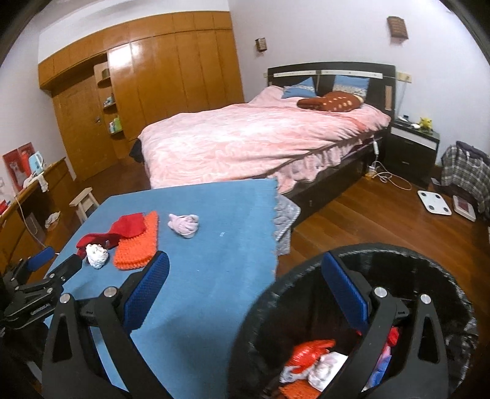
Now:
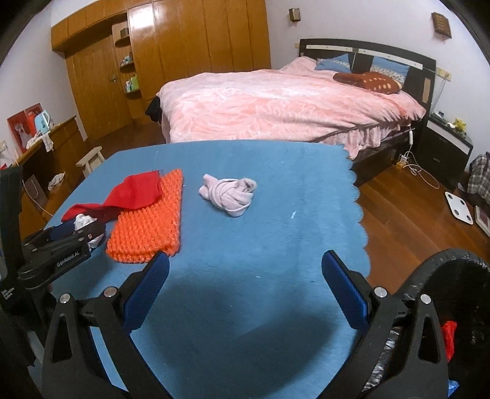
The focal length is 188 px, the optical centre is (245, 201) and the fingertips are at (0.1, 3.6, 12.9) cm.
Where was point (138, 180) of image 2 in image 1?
[129, 218]
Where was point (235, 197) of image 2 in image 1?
[186, 226]
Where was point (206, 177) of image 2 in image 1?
[171, 215]
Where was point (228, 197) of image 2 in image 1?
[182, 227]
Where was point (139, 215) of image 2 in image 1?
[131, 241]
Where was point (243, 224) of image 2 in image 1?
[192, 242]
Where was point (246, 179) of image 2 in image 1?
[192, 214]
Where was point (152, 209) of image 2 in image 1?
[140, 237]
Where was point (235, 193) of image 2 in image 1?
[185, 224]
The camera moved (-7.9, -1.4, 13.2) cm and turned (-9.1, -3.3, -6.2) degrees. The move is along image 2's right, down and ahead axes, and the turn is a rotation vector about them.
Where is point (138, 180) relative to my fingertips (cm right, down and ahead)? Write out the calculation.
Same point in image 1: (129, 218)
Lens distortion: too large to triangulate
Depth by eye ≈ 24.2 cm
Right of the camera ≈ -15.6 cm
Down from the camera ≈ -3.1 cm
From the fingertips = (right, down, depth) - fingertips = (-15.6, -3.1, 24.2) - (0.1, 3.6, 12.9) = (-15.7, -6.7, 11.3) cm
Between the fingers? no
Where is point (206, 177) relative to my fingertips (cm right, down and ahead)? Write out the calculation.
Same point in image 1: (171, 215)
Lens distortion: too large to triangulate
Depth by eye ≈ 23.4 cm
Right of the camera = (x - centre x) × depth / focal length = (206 - 245) × 23.4 / 188 = -4.9 cm
Down from the camera = (y - centre y) × depth / focal length = (177 - 201) × 23.4 / 188 = -3.0 cm
From the fingertips = (right, down, depth) - fingertips = (-4.9, -3.0, 23.4) - (0.1, 3.6, 12.9) = (-5.0, -6.6, 10.5) cm
Between the fingers? no
